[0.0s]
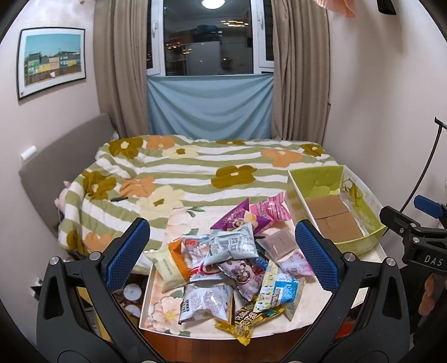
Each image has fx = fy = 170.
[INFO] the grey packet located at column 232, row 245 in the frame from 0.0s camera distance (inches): 13.5
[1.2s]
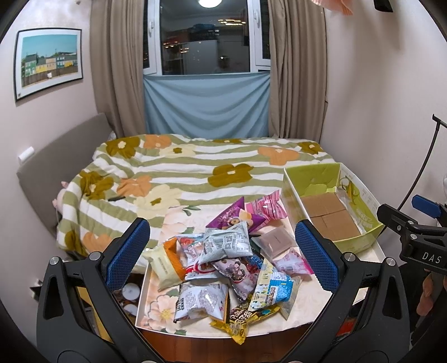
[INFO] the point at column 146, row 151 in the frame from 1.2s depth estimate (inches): 49.2
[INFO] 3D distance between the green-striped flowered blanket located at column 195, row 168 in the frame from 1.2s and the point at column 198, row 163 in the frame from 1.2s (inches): 2.3
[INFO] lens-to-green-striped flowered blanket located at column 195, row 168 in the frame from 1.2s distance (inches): 43.9
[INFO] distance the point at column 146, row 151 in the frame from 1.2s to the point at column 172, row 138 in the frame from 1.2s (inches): 11.0
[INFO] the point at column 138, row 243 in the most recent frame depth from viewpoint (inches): 3.5
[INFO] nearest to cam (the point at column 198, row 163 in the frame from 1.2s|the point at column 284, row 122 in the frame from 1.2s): point at column 198, row 163 in the frame from 1.2s
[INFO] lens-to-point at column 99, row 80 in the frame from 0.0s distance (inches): 46.4
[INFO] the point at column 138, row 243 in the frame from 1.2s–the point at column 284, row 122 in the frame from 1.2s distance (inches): 65.7
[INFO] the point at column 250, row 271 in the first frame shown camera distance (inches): 12.4
